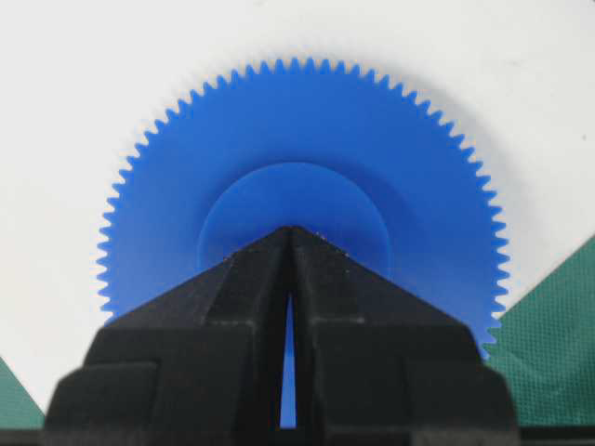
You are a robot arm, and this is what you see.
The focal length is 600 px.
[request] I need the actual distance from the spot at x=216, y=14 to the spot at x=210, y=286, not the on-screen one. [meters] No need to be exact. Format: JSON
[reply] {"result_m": 0.12}
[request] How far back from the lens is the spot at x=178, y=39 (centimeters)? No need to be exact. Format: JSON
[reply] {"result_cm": 20}
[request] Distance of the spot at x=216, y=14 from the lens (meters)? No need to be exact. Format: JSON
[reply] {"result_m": 0.20}
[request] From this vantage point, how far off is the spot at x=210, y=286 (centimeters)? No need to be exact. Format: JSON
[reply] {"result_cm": 11}
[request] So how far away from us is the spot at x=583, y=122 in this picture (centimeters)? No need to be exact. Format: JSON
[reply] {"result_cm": 18}
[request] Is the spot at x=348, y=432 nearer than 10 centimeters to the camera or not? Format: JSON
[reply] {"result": true}
